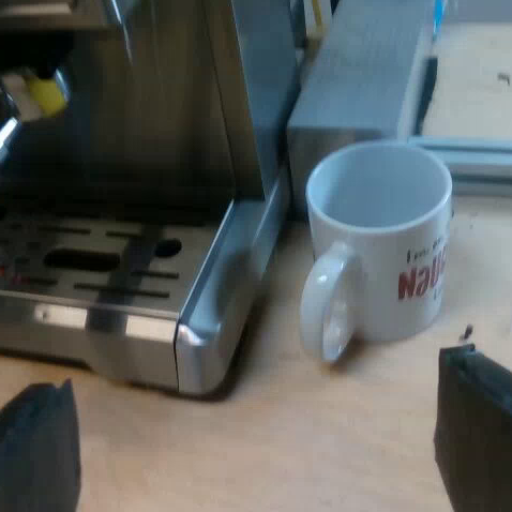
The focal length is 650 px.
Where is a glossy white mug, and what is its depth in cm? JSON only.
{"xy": [378, 195], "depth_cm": 41.9}
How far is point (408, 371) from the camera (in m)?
0.399
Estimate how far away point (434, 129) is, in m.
0.564
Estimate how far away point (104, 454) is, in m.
0.393
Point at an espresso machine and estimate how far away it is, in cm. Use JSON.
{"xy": [92, 139], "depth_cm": 46.2}
